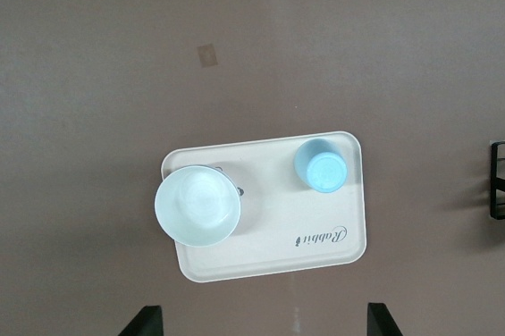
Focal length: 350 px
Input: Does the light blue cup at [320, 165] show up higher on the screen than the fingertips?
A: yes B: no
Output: A: yes
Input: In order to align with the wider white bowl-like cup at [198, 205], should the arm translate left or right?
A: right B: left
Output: B: left
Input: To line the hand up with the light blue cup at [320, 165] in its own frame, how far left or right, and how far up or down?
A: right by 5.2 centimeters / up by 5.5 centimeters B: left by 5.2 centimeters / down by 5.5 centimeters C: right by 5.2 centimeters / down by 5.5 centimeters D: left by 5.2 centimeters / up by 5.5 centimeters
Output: A: right by 5.2 centimeters / up by 5.5 centimeters
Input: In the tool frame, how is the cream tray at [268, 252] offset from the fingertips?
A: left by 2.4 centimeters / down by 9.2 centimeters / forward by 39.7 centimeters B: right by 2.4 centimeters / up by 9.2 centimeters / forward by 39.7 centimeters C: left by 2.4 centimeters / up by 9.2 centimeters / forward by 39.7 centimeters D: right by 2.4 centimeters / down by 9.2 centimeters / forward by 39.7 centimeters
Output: A: left by 2.4 centimeters / down by 9.2 centimeters / forward by 39.7 centimeters
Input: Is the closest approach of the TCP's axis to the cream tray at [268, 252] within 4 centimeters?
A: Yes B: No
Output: B: No
